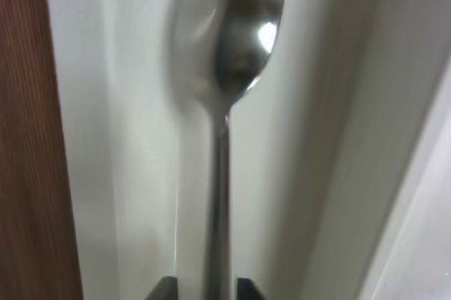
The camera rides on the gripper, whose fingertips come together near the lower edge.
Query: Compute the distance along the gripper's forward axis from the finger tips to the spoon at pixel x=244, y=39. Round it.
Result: About 6 cm.
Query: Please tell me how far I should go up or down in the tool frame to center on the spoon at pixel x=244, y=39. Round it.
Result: 7 cm up.
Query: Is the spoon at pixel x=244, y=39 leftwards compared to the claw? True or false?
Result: False.
